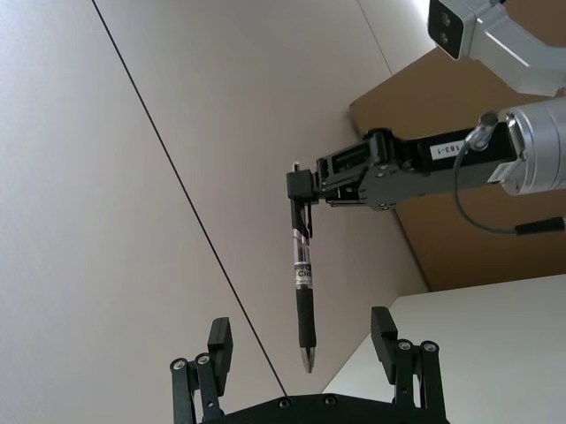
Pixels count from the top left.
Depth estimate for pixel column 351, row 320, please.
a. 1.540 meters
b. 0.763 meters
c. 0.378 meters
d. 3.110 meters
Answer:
b
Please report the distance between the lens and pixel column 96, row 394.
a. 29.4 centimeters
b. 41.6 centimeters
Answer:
b
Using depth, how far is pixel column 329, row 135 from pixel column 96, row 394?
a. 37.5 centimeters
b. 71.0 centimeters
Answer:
b
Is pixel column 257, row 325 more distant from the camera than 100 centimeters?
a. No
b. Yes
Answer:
a
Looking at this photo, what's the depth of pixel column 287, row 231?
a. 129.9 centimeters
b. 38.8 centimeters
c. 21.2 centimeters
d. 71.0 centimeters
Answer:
d
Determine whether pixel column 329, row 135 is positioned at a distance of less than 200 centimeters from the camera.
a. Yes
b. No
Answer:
a
